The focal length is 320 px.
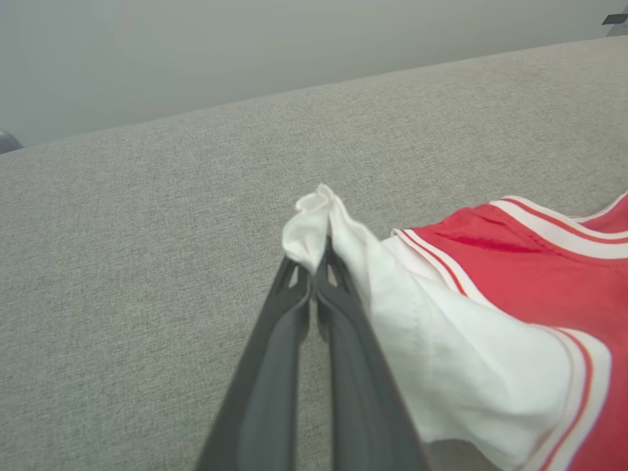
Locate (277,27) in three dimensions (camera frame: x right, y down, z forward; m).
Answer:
(-0.053, -0.308, 0.457)

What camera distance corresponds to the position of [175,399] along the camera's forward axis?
0.158m

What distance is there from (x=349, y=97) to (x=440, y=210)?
15.5cm

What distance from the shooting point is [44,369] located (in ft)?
0.536

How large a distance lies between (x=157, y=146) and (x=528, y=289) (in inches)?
11.30

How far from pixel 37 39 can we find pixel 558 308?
60.6cm

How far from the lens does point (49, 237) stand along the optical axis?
0.209 metres

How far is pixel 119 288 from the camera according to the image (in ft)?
0.618

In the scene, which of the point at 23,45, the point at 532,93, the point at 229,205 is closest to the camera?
the point at 229,205

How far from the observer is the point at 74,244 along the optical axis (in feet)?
0.674

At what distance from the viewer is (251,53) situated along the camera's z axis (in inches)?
18.69

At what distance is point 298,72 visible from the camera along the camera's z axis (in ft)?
1.716

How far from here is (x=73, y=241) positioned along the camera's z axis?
0.680ft

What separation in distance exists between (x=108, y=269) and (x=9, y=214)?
108 millimetres

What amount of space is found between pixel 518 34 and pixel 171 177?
27.00 inches

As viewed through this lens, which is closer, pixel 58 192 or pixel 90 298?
pixel 90 298

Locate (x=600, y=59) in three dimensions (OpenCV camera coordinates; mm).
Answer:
(337, -206, 365)

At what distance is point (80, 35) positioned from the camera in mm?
389

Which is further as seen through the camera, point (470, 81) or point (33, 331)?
point (470, 81)

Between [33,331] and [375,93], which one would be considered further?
[375,93]

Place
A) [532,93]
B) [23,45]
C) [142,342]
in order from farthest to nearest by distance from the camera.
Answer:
[23,45] → [532,93] → [142,342]

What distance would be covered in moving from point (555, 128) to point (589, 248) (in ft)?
0.448

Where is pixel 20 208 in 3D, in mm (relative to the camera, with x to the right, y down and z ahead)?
(-222, -20, 225)
